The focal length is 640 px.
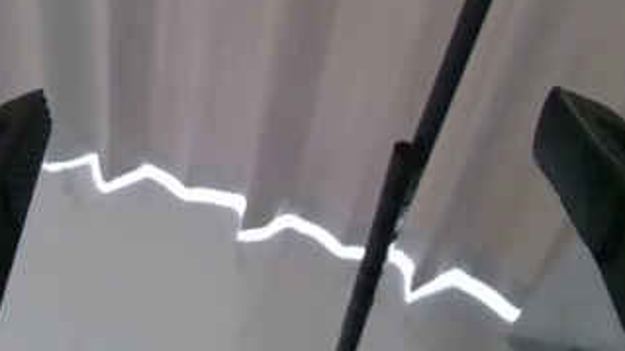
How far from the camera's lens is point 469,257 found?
1.572 metres

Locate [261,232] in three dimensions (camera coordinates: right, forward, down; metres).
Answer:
(-0.124, 1.548, 0.134)

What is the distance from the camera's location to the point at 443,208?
141.6 cm

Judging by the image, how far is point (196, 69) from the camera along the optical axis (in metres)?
1.379

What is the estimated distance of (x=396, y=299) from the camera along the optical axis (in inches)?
58.56

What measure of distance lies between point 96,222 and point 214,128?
352 mm

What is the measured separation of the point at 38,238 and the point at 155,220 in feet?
0.885

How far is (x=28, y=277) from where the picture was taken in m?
1.308

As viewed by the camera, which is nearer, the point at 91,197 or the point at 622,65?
the point at 622,65

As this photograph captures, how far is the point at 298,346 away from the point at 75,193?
25.50 inches

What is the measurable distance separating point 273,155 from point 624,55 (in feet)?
2.352

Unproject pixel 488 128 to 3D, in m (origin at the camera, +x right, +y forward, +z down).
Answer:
(0.341, 1.292, -0.094)

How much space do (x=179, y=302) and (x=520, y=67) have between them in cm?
81.9

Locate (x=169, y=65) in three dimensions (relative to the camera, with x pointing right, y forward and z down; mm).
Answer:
(-324, 1419, -249)

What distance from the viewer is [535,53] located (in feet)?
3.934

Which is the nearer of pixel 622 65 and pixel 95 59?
pixel 622 65

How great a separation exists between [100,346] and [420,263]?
2.364 ft

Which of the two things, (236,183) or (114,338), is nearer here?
(114,338)

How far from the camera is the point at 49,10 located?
133.0 centimetres

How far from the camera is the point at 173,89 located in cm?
145.2

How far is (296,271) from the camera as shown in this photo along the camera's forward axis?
1484mm
